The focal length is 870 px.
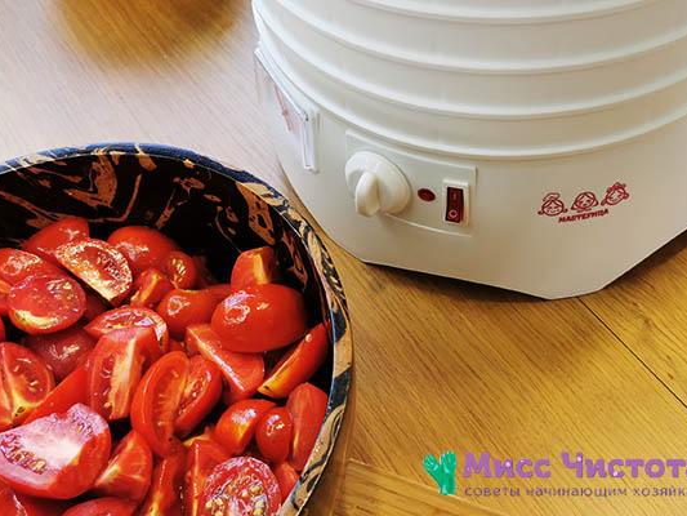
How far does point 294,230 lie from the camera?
1.43ft

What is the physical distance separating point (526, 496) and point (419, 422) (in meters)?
0.08

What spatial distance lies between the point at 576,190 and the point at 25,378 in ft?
1.04

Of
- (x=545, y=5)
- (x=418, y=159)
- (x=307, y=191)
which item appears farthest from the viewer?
(x=307, y=191)

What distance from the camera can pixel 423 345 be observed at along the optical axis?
571mm

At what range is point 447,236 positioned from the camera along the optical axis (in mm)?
548

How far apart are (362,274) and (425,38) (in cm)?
22

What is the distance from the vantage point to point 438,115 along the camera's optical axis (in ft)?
1.54

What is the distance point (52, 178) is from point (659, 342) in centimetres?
39

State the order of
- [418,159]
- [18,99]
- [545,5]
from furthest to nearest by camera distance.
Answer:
[18,99] → [418,159] → [545,5]

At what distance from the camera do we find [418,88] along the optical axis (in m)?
0.46

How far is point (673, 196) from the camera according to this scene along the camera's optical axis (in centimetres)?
55

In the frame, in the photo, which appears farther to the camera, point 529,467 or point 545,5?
point 529,467

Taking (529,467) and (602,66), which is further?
(529,467)

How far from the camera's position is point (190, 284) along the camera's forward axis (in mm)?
498

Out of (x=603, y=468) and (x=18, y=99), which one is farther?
(x=18, y=99)

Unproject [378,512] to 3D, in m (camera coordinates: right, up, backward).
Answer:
(0.02, -0.14, -0.49)

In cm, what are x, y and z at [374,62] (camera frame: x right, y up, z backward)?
(2, 10, -46)

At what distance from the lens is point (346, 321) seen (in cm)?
40

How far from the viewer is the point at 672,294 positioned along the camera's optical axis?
591 millimetres

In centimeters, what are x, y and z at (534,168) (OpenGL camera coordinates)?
(11, 5, -48)

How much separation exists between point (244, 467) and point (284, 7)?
256 millimetres

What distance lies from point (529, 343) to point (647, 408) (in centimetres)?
8
